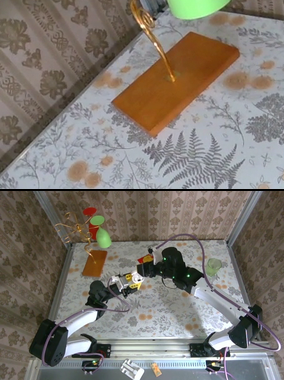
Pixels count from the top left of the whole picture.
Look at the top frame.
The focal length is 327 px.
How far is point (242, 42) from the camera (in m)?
0.584
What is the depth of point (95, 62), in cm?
77.7
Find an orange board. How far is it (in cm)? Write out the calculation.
Location: (176, 84)
Opposite edges: (133, 119), (217, 40)
Apparent span = √((217 − 133)² + (119 − 40)²) = 115 px
Physical span ≈ 21.3 cm
Distance from the camera = focal length × physical span ÷ apparent span = 327 × 21.3 ÷ 115 = 60.6 cm
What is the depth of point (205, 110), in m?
0.524
